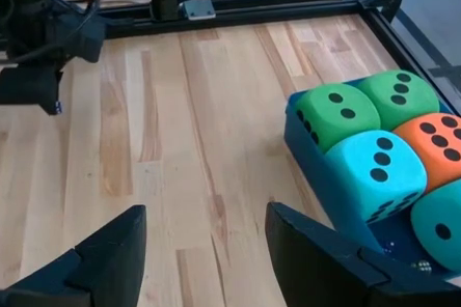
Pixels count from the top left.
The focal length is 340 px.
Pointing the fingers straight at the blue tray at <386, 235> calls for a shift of 222 mm right and 154 mm down.
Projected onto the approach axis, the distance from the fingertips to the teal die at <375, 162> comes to 234 mm.
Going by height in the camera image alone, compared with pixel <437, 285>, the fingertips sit higher.
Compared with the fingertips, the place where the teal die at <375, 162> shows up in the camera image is higher.
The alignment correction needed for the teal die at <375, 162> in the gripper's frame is 191 mm right and 65 mm down.
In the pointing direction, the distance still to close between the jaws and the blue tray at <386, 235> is 233 mm.
